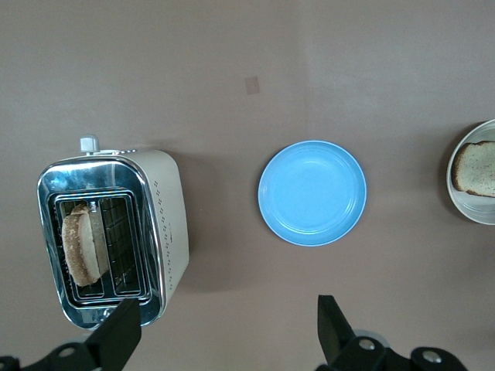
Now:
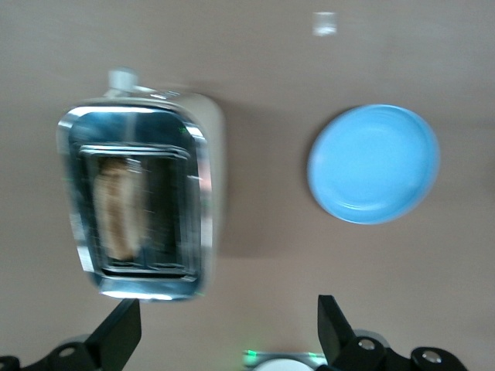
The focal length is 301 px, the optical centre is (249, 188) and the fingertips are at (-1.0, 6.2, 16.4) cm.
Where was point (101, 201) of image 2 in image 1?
[67, 235]
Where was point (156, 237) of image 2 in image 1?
[117, 268]
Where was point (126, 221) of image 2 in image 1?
[87, 252]
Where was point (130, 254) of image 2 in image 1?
[91, 281]
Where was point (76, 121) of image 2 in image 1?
[47, 177]
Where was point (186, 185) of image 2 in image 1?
[138, 218]
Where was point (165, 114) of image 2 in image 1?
[115, 164]
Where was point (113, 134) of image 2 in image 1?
[76, 183]
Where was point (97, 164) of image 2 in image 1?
[64, 208]
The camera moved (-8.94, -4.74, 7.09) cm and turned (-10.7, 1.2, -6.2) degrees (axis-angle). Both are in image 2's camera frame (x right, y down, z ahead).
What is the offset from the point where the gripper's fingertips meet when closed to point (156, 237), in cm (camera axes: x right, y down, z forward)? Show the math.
Same point in image 1: (117, 268)
Lens distortion: small
Without the rotation = (117, 268) rotated by (10.7, -1.2, 6.2) degrees = (108, 196)
Parallax in x = 108 - 156 = -48 px
Pixels from centre = 108 - 249 = -141 px
Depth = (focal length · move right - pixels from centre · move ahead) / parallax = (301 · (-8.94) - (-141) · 7.09) / (-48) = (-2690.94 - (-999.69)) / (-48) = -1691.25 / (-48) = 35.2 cm
Right of the camera = (x - centre x) · depth / focal length = (156 - 249) · 35.2 / 301 = -10.9 cm
Down from the camera = (y - centre y) · depth / focal length = (237 - 188) · 35.2 / 301 = 5.7 cm
From the fingertips = (right, down, depth) - fingertips = (-10.9, 5.7, 35.2) - (-1.0, 6.2, 16.4) = (-9.9, -0.5, 18.8) cm
Would the fingertips close on that exact spot? no
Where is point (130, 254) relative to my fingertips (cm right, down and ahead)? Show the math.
Same point in image 1: (91, 281)
Lens distortion: small
Without the rotation = (91, 281) rotated by (10.7, -1.2, 6.2) degrees = (82, 206)
Parallax in x = 82 - 130 = -48 px
Pixels from centre = 82 - 249 = -167 px
Depth = (focal length · move right - pixels from centre · move ahead) / parallax = (301 · (-8.94) - (-167) · 7.09) / (-48) = (-2690.94 - (-1184.03)) / (-48) = -1506.91 / (-48) = 31.4 cm
Right of the camera ≈ -12.6 cm
Down from the camera ≈ 7.0 cm
From the fingertips = (right, down, depth) - fingertips = (-12.6, 7.0, 31.4) - (-1.0, 6.2, 16.4) = (-11.6, 0.8, 15.0) cm
Would the fingertips close on that exact spot? no
